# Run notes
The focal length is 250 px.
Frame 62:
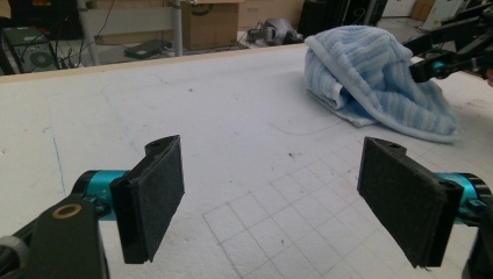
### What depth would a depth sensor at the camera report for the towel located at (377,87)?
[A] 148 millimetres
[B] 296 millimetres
[B] 296 millimetres

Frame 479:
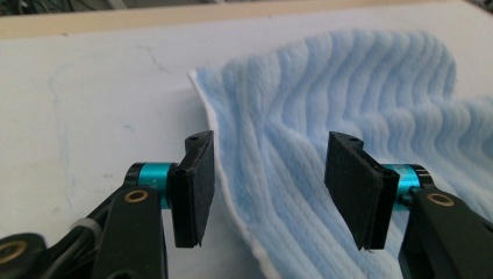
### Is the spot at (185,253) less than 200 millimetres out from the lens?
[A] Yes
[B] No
[A] Yes

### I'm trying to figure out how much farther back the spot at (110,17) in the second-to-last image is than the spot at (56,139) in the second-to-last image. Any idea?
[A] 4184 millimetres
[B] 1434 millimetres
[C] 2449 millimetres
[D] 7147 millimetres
[B] 1434 millimetres

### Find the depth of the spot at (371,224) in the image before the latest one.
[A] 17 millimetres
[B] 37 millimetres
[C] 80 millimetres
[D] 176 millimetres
[D] 176 millimetres

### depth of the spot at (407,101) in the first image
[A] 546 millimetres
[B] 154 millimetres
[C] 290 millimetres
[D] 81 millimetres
[C] 290 millimetres

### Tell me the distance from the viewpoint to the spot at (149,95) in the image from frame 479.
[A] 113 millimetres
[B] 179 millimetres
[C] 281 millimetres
[B] 179 millimetres

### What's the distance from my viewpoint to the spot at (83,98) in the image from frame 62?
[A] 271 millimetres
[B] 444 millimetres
[A] 271 millimetres

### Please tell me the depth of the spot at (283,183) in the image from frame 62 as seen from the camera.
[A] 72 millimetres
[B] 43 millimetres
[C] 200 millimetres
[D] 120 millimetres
[C] 200 millimetres

